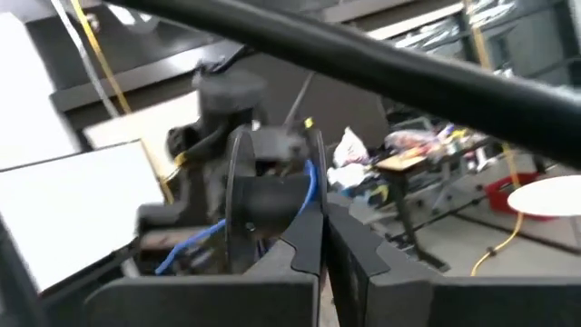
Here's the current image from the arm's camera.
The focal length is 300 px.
Not the pixel distance, the real one: how far is the spot at (181, 41) from the black reel seen at (263, 204)? I need it in m. Number only.
3.43

Not the pixel distance, the real one: how far is the spot at (141, 186) from the spot at (438, 27)? I need it in m. Number only.
3.99

Not the pixel distance, the real one: how far is the spot at (547, 267) from the spot at (557, 187)? I need it in m. Number only.
0.75

Not the pixel distance, the real one: how far is the spot at (161, 140) from the spot at (446, 169)? I need it in m. Number only.
3.02

What depth would a depth sensor at the camera report for the black reel seen at (263, 204)? I need it in m. Number only.
0.13

